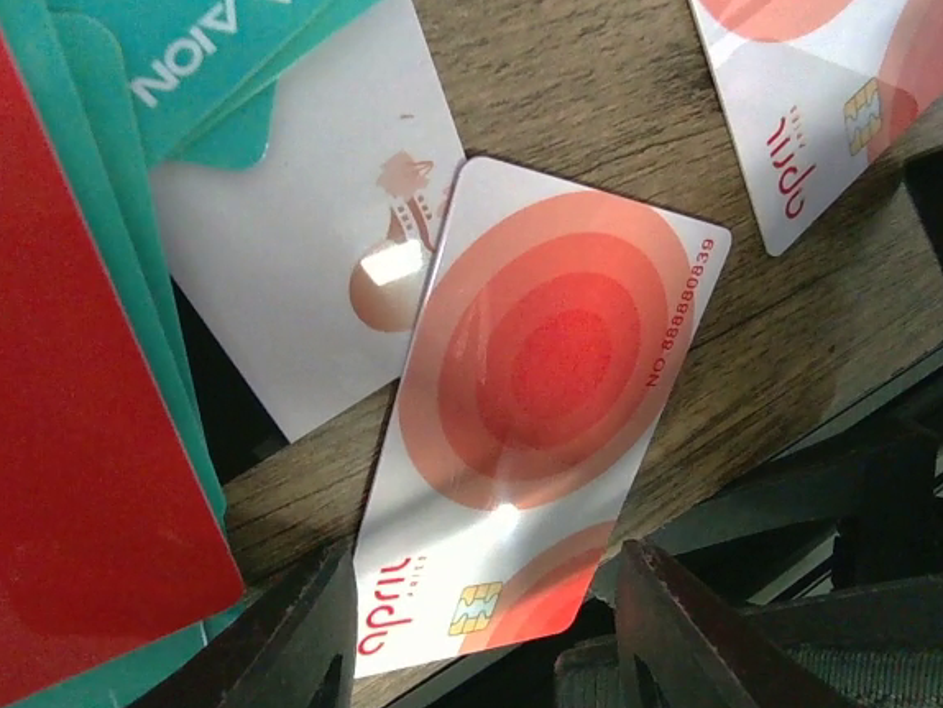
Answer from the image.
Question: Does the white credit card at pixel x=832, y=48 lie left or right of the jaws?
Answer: My answer: right.

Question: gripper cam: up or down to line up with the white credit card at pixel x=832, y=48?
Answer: Up, as the camera sees it.

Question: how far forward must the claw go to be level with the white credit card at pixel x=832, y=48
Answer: Approx. 1.6 inches.

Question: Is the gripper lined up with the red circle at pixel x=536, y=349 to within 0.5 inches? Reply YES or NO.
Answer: NO.

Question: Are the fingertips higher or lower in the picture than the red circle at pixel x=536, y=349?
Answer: In the picture, the fingertips appear lower than the red circle at pixel x=536, y=349.

